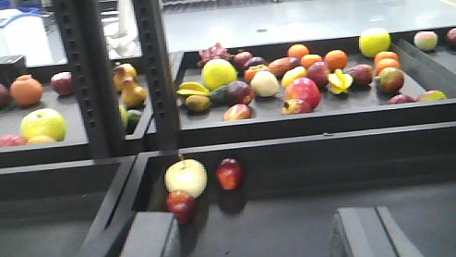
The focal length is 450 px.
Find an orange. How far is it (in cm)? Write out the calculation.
Position in the image: (337, 59)
Opposite edges: (324, 60), (347, 60)
Size in pixels = 347 - 324 = 23 px
Real size ≈ 7.7 cm
Depth = focal length · real size / size in pixels = 450 · 7.7 / 23 = 150.7 cm
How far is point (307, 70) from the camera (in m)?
1.44
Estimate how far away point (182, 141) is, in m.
1.06
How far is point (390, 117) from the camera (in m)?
1.08
